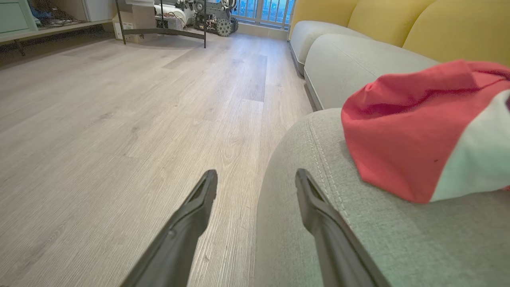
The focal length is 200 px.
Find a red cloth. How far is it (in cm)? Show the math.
Position in the image: (438, 94)
Edges: (375, 81), (458, 140)
Span in the image = √((458 - 375)² + (140 - 81)²) = 102 px
Actual span ≈ 7.5 cm
Depth = focal length · actual span / span in the image = 200 · 7.5 / 102 = 14.7 cm
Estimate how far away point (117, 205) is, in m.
0.507
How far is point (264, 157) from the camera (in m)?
0.739
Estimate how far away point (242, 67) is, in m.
1.611
